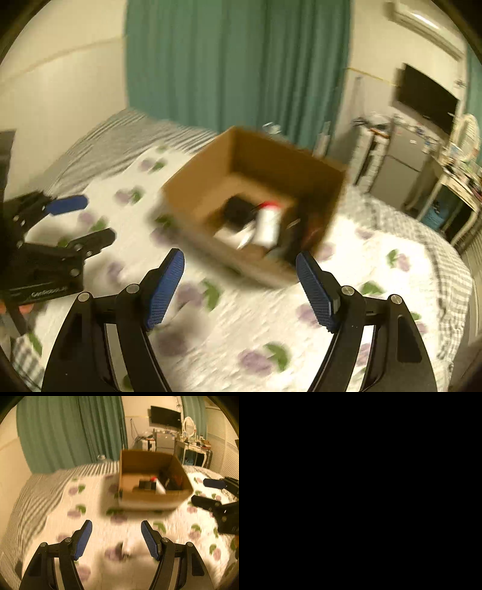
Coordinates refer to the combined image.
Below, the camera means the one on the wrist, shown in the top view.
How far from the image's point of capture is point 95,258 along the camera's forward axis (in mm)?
243

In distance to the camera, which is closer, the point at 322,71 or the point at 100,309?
the point at 100,309

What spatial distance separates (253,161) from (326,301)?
32.0 cm

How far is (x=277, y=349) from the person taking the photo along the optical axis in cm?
18.8

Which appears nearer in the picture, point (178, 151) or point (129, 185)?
point (129, 185)

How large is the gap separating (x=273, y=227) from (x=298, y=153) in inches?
5.12

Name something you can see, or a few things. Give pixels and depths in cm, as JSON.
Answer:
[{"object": "red cap", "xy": [270, 205], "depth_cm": 31.4}, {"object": "brown cardboard box", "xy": [204, 186], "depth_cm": 34.5}]

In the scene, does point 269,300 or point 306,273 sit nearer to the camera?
point 306,273

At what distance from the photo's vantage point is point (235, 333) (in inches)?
8.16

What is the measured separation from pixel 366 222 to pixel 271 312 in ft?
0.924

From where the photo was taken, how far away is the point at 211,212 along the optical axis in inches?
13.52

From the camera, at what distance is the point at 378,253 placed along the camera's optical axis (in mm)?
284

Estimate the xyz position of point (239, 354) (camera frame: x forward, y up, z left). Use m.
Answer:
(0.182, -0.197, 0.001)

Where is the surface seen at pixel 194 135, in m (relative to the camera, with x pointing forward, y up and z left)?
(0.565, 0.218, 0.149)

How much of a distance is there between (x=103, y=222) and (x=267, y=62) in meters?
2.215

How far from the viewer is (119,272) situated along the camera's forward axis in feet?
0.798

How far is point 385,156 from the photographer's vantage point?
120.0cm

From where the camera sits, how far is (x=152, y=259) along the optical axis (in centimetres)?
27.8
